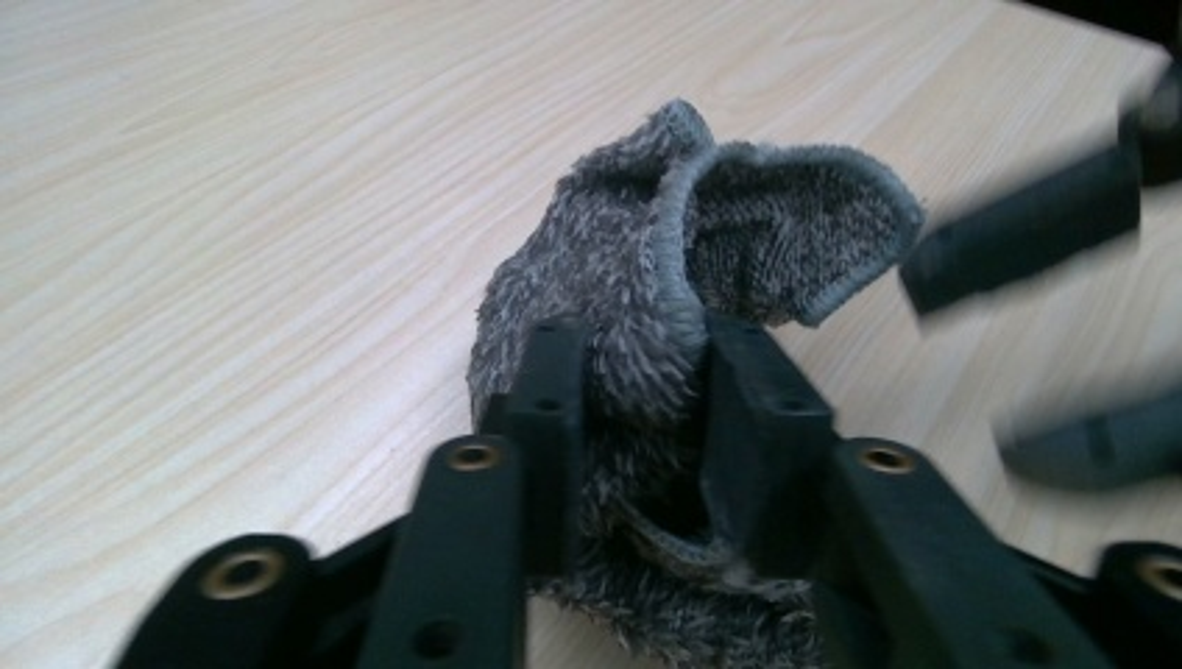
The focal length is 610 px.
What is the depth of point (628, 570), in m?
0.111
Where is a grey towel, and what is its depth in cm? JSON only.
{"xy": [748, 229], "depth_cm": 13.9}
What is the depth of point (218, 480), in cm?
16.8
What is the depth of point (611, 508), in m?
0.105
